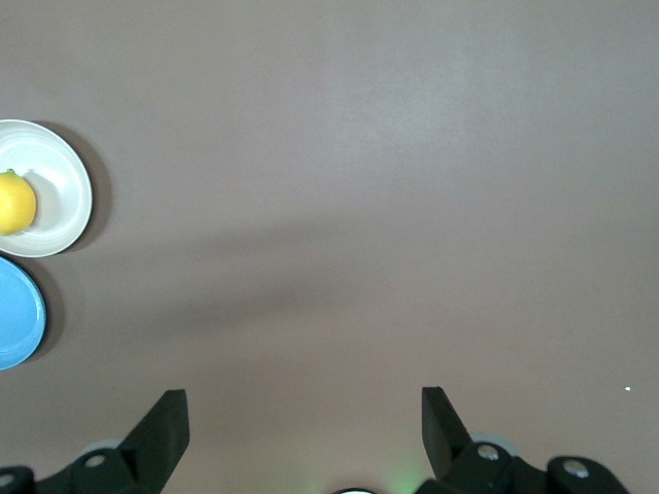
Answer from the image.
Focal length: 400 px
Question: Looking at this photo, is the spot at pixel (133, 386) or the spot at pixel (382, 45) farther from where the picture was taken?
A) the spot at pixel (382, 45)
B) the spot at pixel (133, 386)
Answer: B

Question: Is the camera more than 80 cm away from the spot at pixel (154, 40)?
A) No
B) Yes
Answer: A

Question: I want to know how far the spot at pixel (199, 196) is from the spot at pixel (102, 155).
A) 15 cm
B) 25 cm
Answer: A

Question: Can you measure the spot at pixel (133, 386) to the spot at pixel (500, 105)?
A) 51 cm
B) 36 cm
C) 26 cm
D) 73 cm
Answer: D

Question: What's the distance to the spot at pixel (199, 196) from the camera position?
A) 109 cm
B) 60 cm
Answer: B

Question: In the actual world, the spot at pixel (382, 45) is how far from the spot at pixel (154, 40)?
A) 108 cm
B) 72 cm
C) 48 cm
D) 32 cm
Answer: D

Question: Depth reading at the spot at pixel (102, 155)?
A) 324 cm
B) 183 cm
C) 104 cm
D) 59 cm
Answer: D

